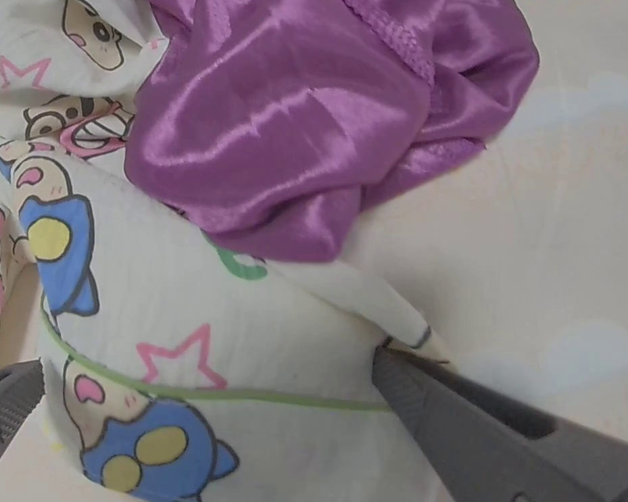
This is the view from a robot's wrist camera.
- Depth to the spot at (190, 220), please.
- Approximately 84 millimeters.
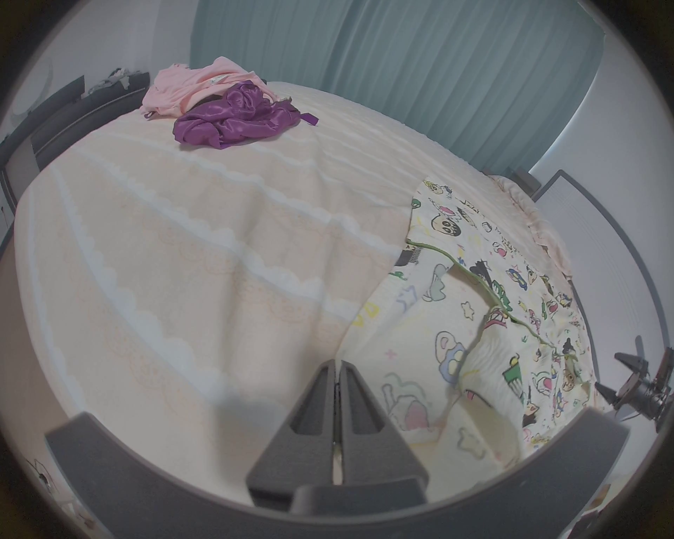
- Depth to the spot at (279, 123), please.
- Approximately 245 millimeters.
